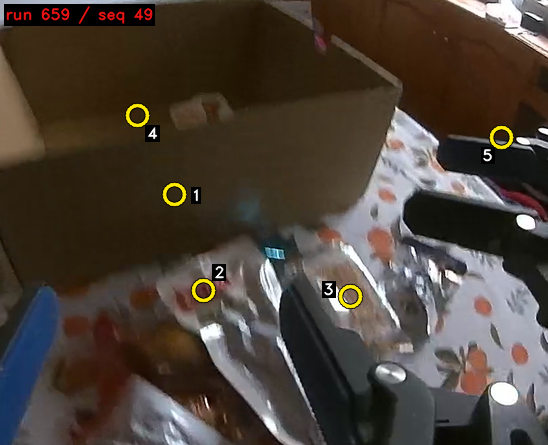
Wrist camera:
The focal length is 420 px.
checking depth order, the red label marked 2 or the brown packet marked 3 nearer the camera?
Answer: red label
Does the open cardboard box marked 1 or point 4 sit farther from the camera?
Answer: point 4
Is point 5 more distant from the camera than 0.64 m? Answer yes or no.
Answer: yes
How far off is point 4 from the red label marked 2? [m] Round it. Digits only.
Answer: 0.27
